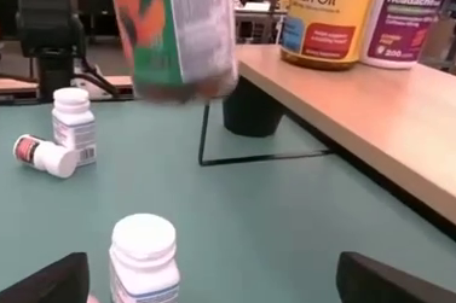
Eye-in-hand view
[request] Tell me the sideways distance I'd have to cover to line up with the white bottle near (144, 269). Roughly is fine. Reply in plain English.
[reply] With respect to the gripper tips, the lateral displacement of the white bottle near (144, 269) is 3 cm to the left.
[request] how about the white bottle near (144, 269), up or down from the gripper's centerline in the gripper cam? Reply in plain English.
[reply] In the wrist camera image, pointing straight at the white bottle near (144, 269) requires the gripper to move down.
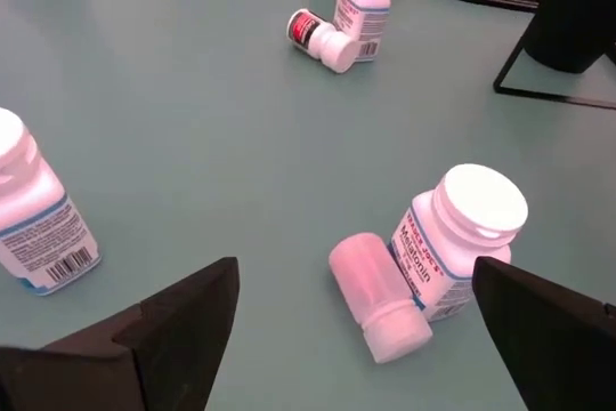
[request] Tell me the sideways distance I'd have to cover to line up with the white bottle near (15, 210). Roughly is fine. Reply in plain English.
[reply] With respect to the gripper tips, the lateral displacement of the white bottle near (15, 210) is 13 cm to the left.
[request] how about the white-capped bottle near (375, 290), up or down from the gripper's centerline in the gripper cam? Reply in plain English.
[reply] In the wrist camera image, pointing straight at the white-capped bottle near (375, 290) requires the gripper to move down.
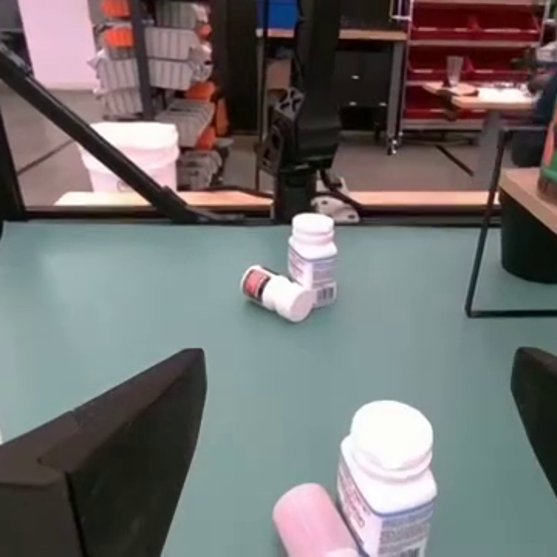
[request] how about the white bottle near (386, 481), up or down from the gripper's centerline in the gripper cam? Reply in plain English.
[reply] In the wrist camera image, pointing straight at the white bottle near (386, 481) requires the gripper to move down.
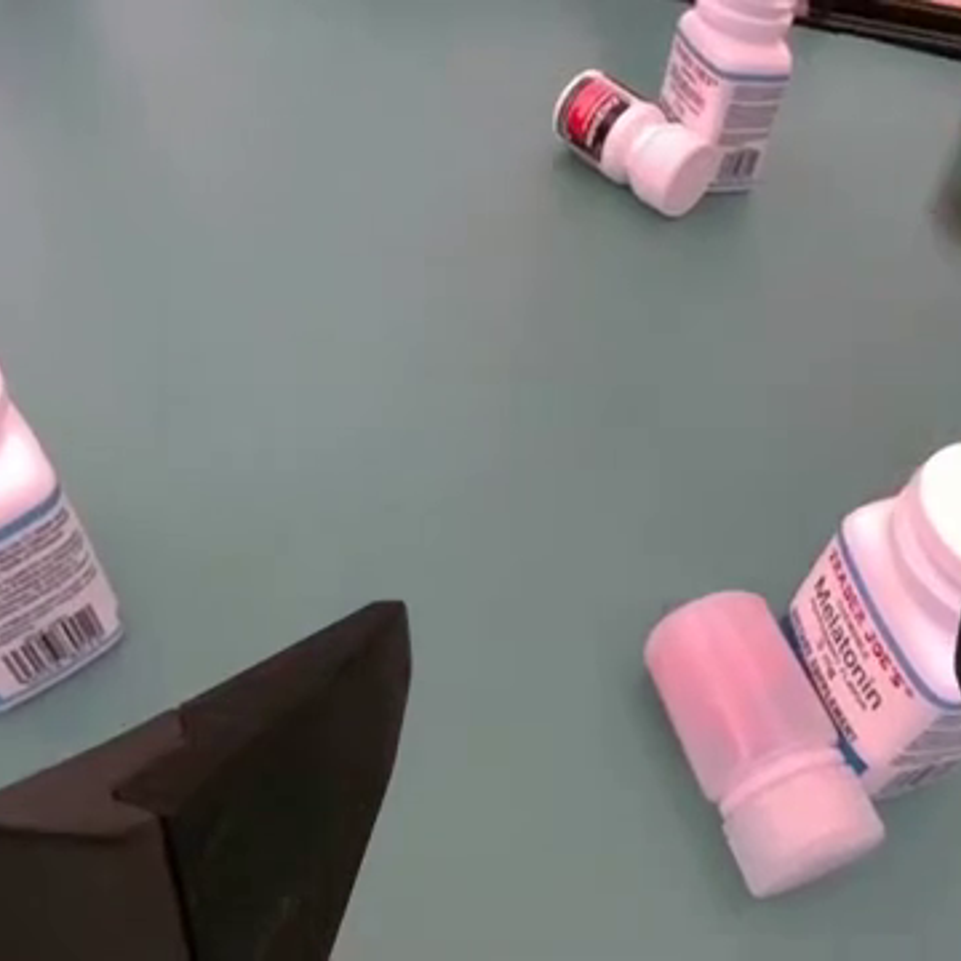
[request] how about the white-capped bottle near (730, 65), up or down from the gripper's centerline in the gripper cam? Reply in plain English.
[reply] In the wrist camera image, pointing straight at the white-capped bottle near (730, 65) requires the gripper to move up.
